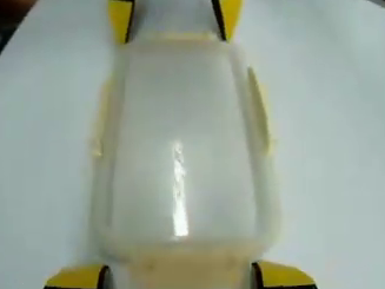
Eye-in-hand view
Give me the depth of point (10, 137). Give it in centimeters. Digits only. 15.7
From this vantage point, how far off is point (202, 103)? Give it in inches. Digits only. 7.3
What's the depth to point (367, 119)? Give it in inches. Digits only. 7.8
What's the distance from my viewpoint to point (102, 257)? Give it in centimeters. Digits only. 12.6
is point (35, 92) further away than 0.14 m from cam yes
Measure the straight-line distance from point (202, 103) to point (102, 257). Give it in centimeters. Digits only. 12.7
